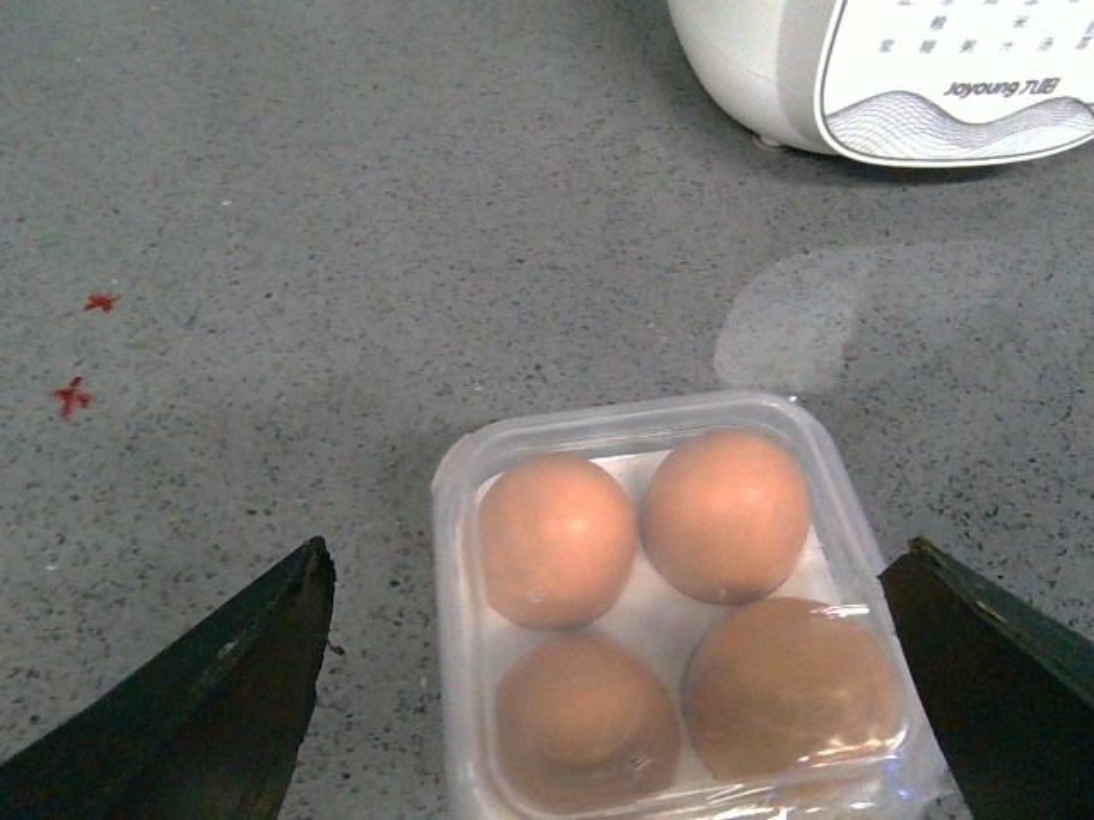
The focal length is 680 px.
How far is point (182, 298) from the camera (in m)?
0.27
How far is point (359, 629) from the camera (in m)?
0.20
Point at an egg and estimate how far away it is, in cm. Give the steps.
Pixel: (727, 496)
Edge pixels: (725, 431), (725, 602)
Size in the image = 602 - 431 = 171 px
Physical size ≈ 4.0 cm
Distance = focal length × physical size / size in the image = 680 × 4.0 / 171 = 15.9 cm
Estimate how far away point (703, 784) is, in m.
0.13
